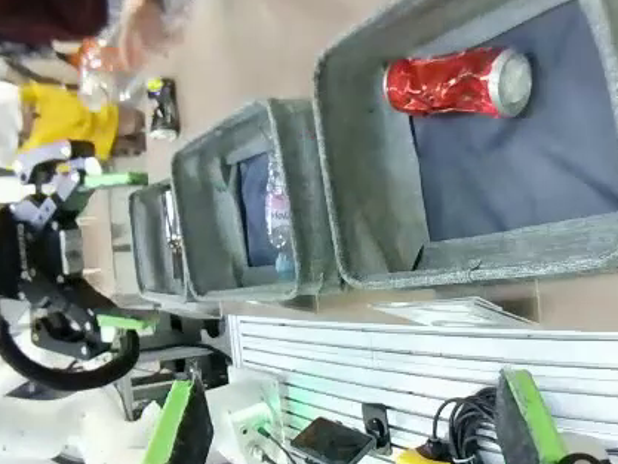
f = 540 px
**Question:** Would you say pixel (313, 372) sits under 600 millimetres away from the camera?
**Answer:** No

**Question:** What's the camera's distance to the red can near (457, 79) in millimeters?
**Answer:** 400 millimetres

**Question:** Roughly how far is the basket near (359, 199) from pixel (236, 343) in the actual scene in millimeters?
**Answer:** 789 millimetres

